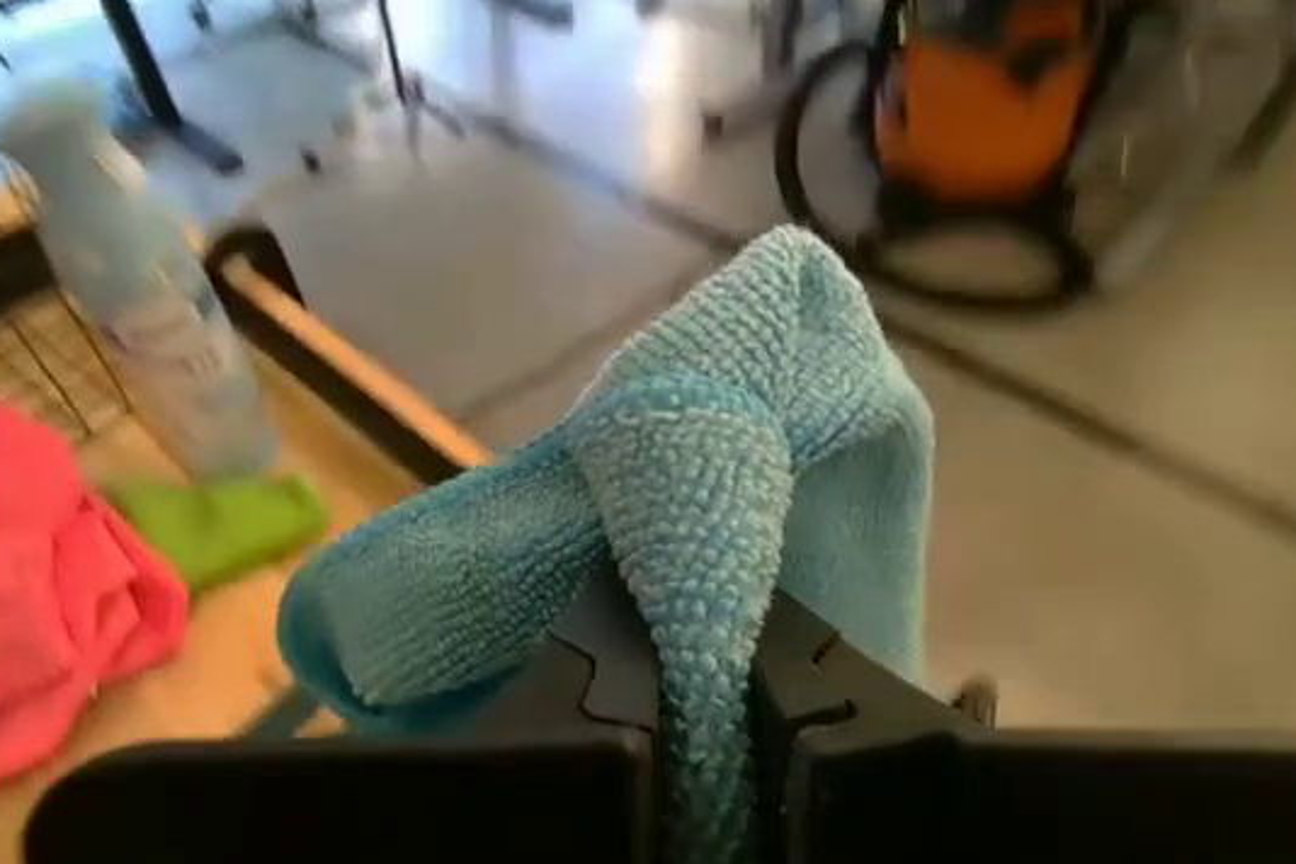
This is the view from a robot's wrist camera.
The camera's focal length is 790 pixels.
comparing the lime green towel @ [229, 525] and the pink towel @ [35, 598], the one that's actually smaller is the lime green towel.
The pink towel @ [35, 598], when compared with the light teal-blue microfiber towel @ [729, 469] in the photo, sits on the left.
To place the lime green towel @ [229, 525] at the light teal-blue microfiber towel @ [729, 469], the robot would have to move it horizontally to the right in the image.
